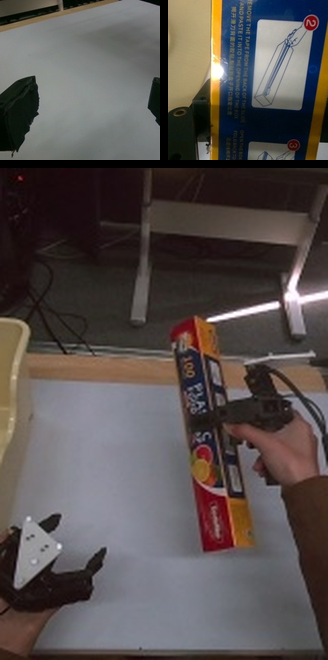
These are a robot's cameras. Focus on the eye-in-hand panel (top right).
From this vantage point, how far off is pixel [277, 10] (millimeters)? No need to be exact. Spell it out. Sixty millimetres
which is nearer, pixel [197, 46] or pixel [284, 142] Pixel [284, 142]
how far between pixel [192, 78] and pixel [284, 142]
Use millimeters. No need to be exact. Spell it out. Three hundred sixty-five millimetres
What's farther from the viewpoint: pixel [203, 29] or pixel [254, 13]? Pixel [203, 29]
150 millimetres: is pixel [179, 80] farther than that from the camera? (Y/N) Y
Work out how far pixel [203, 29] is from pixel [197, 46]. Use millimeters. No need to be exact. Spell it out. Forty-nine millimetres
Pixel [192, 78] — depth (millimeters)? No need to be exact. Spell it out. Three hundred ninety-five millimetres
